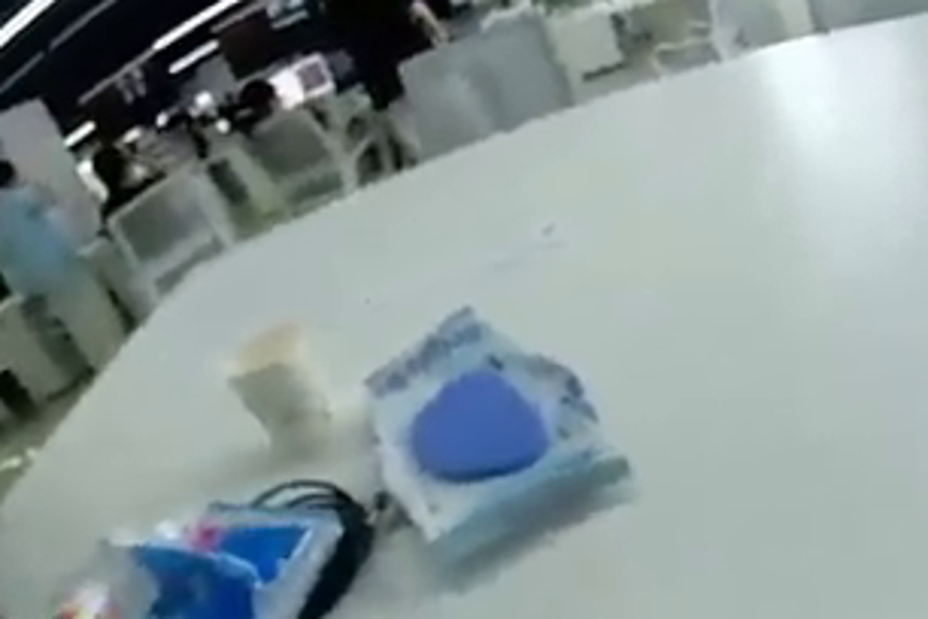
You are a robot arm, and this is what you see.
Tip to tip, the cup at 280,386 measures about 90 mm.
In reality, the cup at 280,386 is 60 mm wide.
